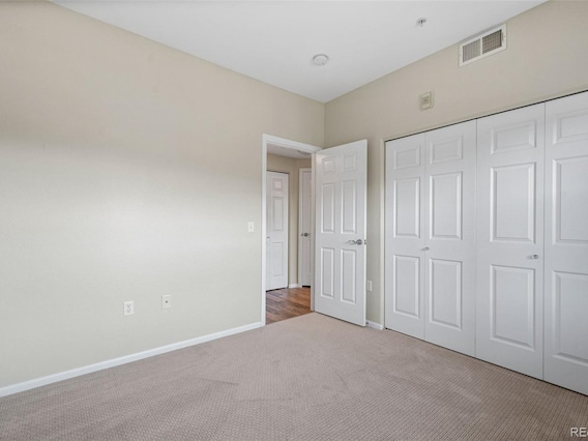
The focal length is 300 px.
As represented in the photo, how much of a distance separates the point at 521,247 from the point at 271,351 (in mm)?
2195

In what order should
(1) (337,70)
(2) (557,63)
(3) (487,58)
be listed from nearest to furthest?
(2) (557,63)
(3) (487,58)
(1) (337,70)

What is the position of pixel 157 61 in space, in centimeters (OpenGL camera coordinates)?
(-119, 139, -270)

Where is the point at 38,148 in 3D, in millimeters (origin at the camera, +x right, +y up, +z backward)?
(-1778, 502, -2180)

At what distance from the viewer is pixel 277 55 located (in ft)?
9.35

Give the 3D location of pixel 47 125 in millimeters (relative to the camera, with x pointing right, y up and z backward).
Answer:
(-1749, 672, -2214)

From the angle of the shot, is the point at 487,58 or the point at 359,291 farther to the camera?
the point at 359,291

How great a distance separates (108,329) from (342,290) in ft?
7.53

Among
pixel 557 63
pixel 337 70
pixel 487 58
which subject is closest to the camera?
pixel 557 63

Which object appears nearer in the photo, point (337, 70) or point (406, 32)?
point (406, 32)

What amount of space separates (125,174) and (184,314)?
52.3 inches

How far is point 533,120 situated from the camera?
7.06 feet

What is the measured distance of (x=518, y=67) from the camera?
2214 mm

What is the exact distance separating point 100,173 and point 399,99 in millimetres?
2805

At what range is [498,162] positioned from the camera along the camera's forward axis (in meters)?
2.32

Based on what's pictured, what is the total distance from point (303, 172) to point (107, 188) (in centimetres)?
350

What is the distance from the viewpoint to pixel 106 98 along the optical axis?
7.99ft

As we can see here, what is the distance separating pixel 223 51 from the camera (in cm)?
281

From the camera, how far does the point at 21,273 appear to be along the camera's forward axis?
212 cm

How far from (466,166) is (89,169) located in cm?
305

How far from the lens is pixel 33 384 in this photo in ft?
7.04

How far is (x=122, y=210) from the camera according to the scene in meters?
2.50

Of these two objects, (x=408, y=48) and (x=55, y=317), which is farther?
(x=408, y=48)
